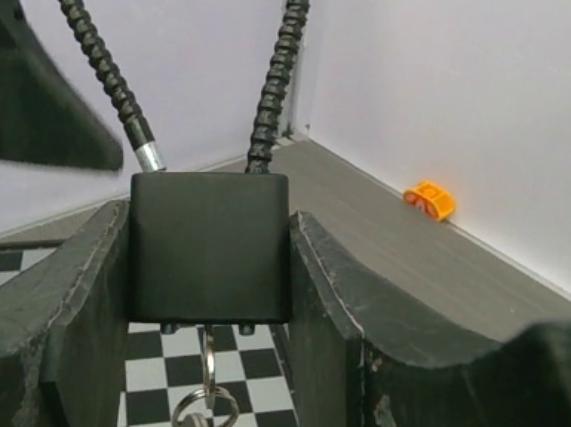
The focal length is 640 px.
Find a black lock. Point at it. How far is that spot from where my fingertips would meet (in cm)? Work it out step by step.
Where the fingertips would meet: pixel (209, 222), depth ≈ 14.9 cm
Black lock: pixel (208, 251), depth ≈ 13.1 cm
Ahead = object depth - fingertip depth = 13.1 - 14.9 = -1.8 cm
Right of the fingertips ≈ 0.0 cm
Down from the fingertips ≈ 0.4 cm
Total distance = √(ahead² + right² + down²) = √((-1.8)² + 0.0² + 0.4²) = 1.8 cm
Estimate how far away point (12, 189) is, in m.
0.853
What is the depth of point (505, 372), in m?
0.040
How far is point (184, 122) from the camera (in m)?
0.981
